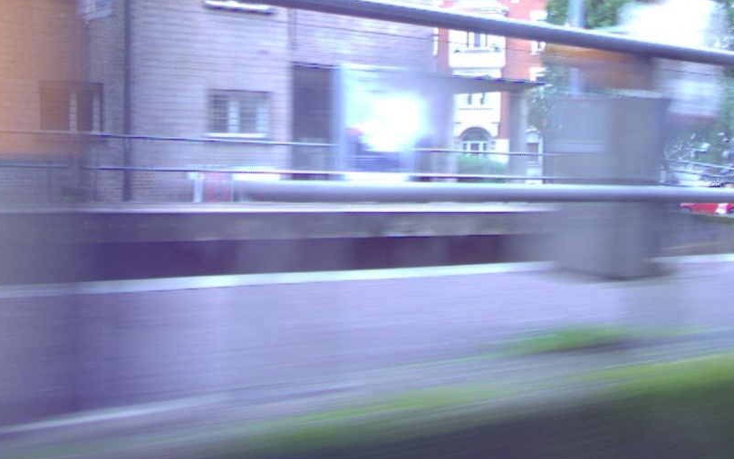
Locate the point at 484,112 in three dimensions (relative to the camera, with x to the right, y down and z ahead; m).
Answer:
(7.23, -7.29, 58.46)

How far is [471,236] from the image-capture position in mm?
14431

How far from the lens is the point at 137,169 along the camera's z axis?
5.81 feet

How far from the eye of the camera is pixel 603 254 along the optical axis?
9.53ft

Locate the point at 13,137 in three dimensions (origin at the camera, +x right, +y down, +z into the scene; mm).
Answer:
(-661, -164, 1585)

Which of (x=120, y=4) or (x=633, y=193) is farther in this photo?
(x=633, y=193)

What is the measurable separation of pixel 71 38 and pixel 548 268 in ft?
5.96

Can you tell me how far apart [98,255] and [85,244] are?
39 millimetres

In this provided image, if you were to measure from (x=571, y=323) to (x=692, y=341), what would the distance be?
1.26 ft

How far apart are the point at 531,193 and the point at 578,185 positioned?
0.57 ft

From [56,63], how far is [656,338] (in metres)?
2.27

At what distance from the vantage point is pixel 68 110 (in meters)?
1.60

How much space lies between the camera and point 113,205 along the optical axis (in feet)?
5.60

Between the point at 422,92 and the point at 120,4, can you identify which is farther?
the point at 422,92

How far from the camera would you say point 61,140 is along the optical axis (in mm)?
1577

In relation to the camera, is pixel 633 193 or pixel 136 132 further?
pixel 633 193

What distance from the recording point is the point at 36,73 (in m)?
1.60

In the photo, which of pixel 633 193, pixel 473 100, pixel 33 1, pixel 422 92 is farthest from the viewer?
pixel 473 100

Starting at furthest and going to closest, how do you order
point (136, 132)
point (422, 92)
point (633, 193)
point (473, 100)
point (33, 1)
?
point (473, 100), point (422, 92), point (633, 193), point (136, 132), point (33, 1)

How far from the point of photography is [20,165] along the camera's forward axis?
63.7 inches

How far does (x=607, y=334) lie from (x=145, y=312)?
1606 mm

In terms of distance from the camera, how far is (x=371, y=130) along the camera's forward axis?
1468 centimetres

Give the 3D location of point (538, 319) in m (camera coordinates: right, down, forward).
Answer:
(0.60, 0.31, 3.37)
